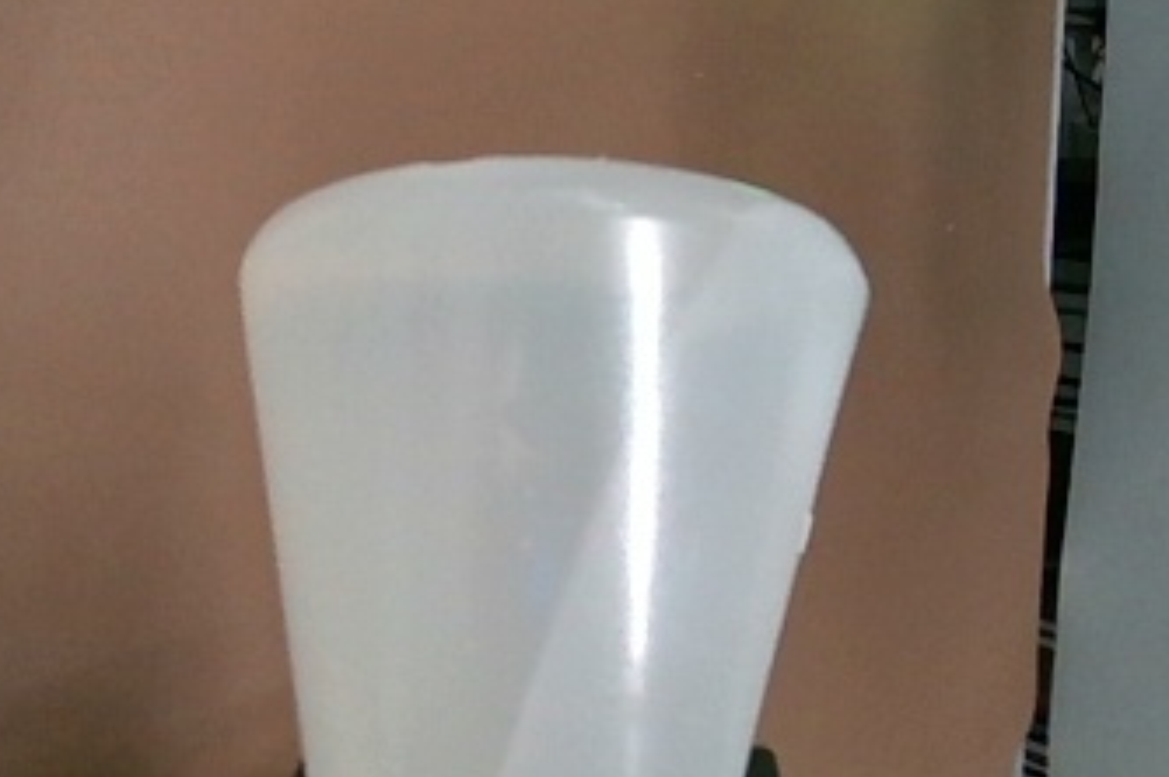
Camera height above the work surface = 0.33 m
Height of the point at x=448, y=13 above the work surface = 0.00 m
